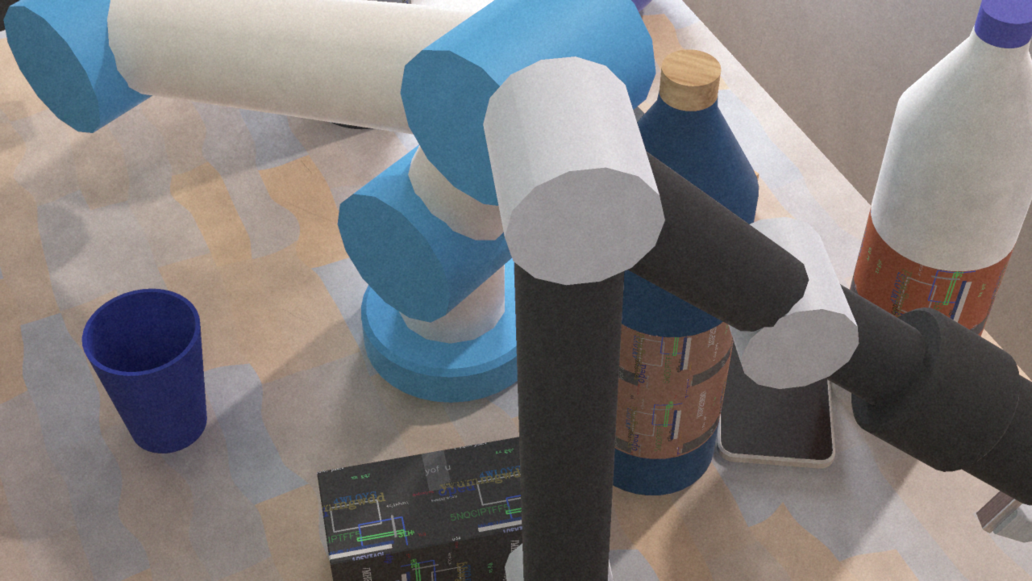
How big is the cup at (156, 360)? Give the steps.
Actual span ≈ 10.8 cm
Endpoints: (120, 295), (199, 436)
Apparent span = √((199 − 120)² + (436 − 295)²) = 162 px
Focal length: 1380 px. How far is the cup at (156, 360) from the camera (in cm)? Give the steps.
Depth = focal length × actual span / apparent span = 1380 × 10.8 / 162 = 92.0 cm
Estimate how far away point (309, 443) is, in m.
0.919
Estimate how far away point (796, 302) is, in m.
0.623
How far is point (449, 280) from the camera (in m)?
0.844
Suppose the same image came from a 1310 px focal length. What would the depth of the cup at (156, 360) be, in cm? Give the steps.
Depth = focal length × actual span / apparent span = 1310 × 10.8 / 162 = 87.3 cm
